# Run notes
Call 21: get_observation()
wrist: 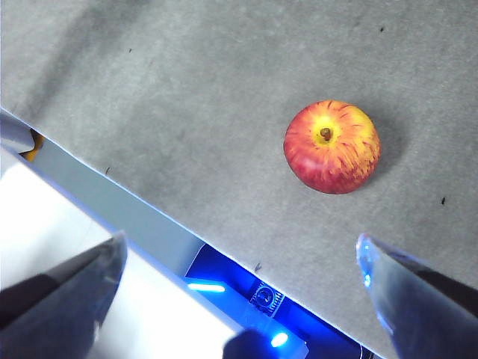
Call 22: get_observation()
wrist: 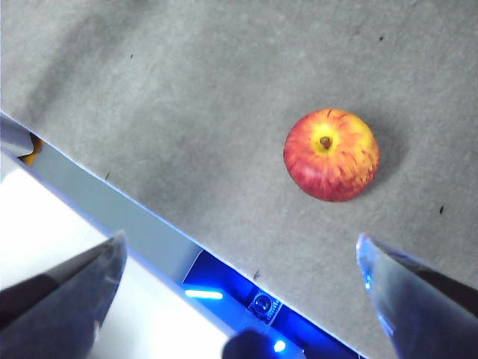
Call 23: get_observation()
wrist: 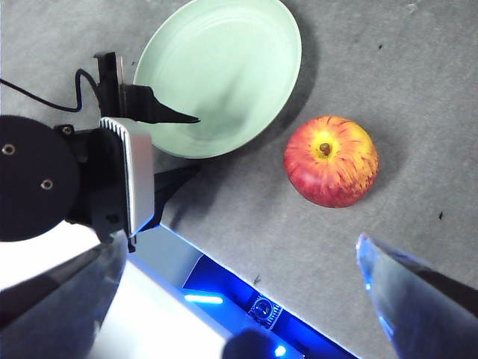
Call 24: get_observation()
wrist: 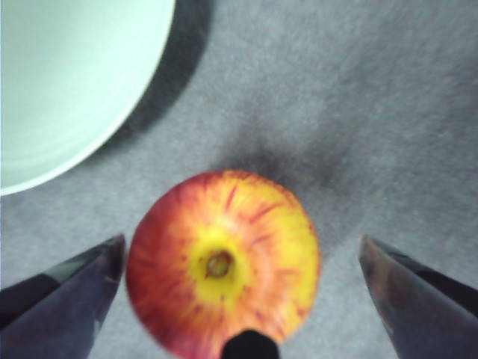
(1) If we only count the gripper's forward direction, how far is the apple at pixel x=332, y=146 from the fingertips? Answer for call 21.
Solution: 0.121 meters or so.
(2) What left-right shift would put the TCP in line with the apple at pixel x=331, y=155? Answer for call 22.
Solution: Probably 0.064 meters to the right.
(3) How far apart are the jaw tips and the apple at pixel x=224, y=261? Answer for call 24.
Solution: Estimated at 0.021 meters.
